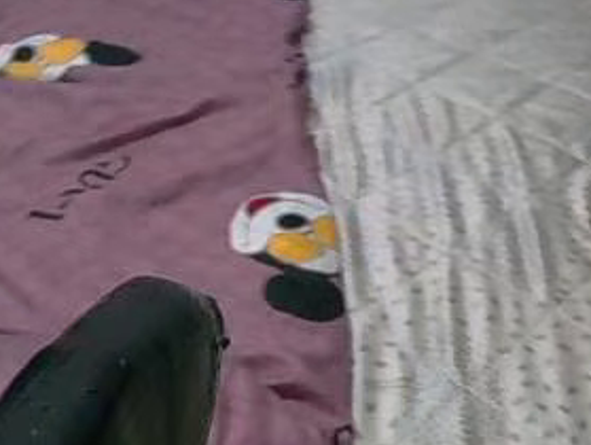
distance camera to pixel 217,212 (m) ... 0.652
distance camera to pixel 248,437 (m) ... 0.452
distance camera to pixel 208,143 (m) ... 0.715
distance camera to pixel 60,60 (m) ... 0.824
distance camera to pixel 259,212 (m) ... 0.653
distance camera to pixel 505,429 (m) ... 0.519
